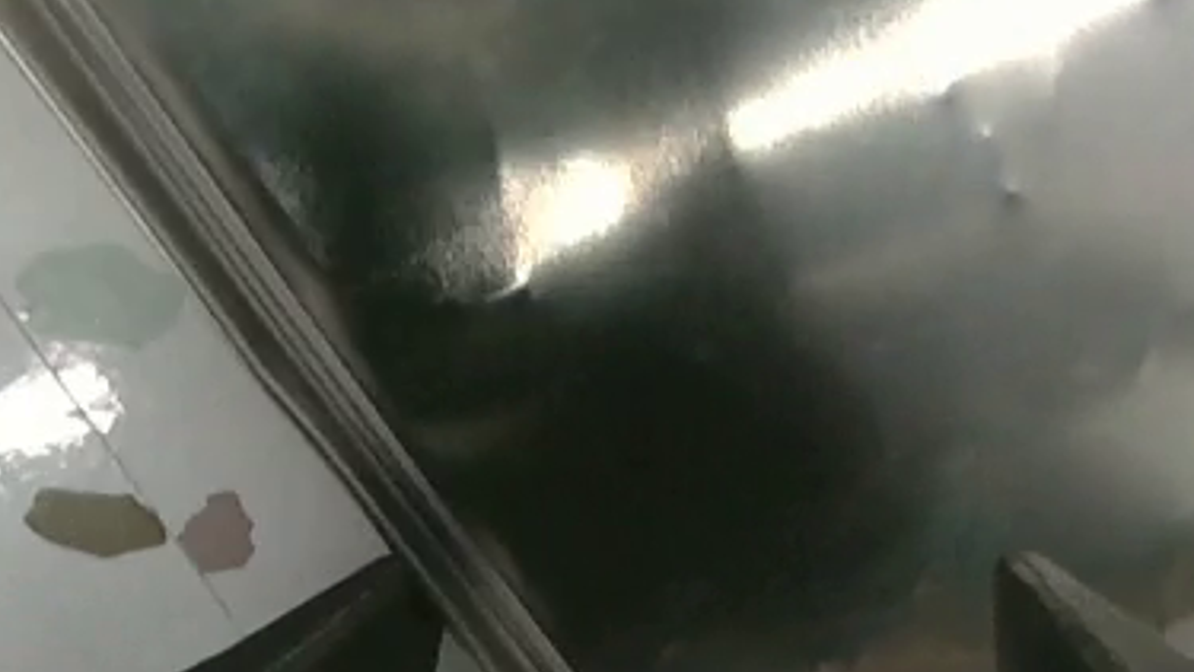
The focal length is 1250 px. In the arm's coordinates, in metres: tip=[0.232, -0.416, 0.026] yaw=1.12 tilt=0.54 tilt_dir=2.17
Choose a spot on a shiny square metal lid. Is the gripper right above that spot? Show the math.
Shiny square metal lid: at (1014, 81)
Going straight down, the gripper lands at: (684, 531)
Gap right in the picture: about 0.042 m
Gap up in the picture: about 0.056 m
Picture right, in the arm's axes = (cos(yaw), sin(yaw)) = (cos(1.12), sin(1.12)) = (0.436, 0.900)
Picture up, in the arm's axes = (-sin(yaw), cos(yaw)) = (-0.900, 0.436)
Move = gap right * picture right + gap up * picture up = 0.042 * (0.436, 0.900) + 0.056 * (-0.900, 0.436) = (-0.032, 0.062) m
New position = tip + move = (0.232, -0.416) + (-0.032, 0.062) = (0.200, -0.354) m
Length of the move = sqrt((-0.032)^2 + 0.062^2) = 0.070 m
Lined up (within 0.02 m)? 0.070 >= 0.02, so no
